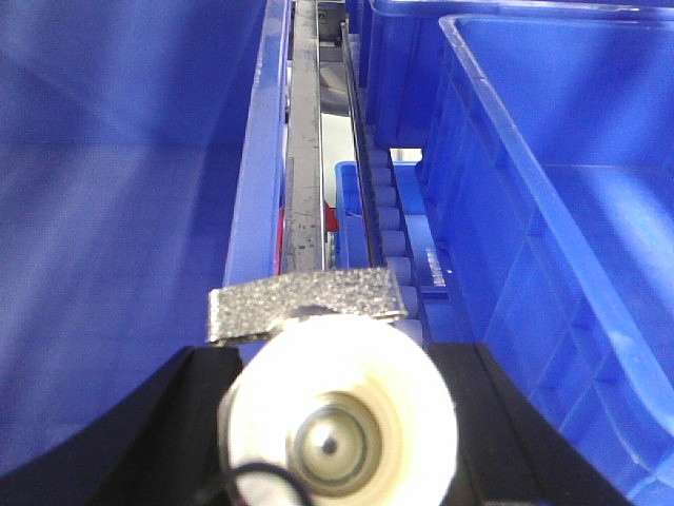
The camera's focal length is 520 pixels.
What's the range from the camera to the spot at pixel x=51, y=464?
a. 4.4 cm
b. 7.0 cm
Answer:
b
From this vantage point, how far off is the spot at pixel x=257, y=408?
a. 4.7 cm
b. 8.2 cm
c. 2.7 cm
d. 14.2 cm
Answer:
b
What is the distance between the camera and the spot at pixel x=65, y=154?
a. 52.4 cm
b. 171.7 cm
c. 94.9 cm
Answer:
a
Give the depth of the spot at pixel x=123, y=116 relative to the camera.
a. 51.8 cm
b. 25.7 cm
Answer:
a
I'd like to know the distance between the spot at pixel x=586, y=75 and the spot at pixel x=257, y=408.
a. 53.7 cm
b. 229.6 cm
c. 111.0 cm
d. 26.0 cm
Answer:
a
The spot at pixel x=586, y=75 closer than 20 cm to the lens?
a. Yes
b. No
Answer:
b
